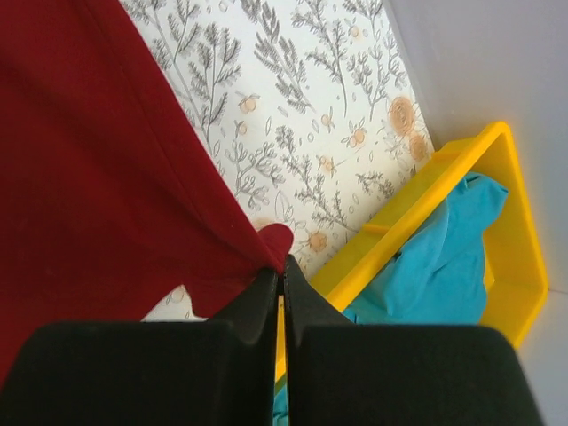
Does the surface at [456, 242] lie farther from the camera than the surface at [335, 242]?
yep
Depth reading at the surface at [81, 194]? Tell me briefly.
Maybe 17.3 centimetres.
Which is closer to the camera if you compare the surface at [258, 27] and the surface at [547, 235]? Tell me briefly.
Pretty sure it's the surface at [258, 27].
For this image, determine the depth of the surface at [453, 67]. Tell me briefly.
Approximately 35.6 centimetres.
